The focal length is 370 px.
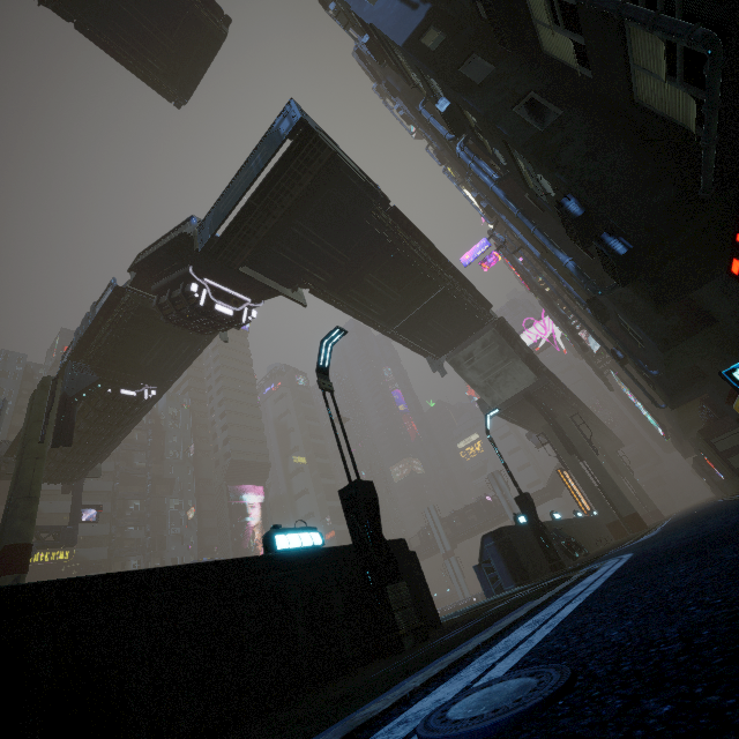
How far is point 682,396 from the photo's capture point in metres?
15.8

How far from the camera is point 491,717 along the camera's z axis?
4.67 feet

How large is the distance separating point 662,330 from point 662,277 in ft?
15.3

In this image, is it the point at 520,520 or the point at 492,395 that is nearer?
the point at 520,520

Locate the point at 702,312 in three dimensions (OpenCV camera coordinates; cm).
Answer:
(942, -162, 1045)

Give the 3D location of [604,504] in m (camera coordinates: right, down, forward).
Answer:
(16.73, 9.58, 26.31)

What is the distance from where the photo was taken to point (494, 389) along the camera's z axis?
1134 inches

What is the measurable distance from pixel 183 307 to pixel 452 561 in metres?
63.0

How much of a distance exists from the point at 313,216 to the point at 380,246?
3.57m

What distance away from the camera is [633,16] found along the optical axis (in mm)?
4762

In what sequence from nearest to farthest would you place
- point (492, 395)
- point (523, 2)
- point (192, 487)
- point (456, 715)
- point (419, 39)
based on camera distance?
1. point (456, 715)
2. point (523, 2)
3. point (419, 39)
4. point (492, 395)
5. point (192, 487)

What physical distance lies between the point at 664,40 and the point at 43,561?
6192 cm

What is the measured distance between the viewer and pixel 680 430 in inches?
1092

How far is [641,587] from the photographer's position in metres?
3.19

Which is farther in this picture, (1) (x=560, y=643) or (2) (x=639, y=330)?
(2) (x=639, y=330)

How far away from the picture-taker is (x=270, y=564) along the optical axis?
6238 mm

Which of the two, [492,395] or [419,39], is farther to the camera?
[492,395]

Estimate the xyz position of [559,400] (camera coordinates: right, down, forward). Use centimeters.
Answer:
(1679, 270, 3266)

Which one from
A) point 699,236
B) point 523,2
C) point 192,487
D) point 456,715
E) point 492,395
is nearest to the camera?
point 456,715

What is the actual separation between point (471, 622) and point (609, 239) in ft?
24.6

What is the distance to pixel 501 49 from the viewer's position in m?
9.81

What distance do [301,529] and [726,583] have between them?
632 cm

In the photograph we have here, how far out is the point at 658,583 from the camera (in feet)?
9.93
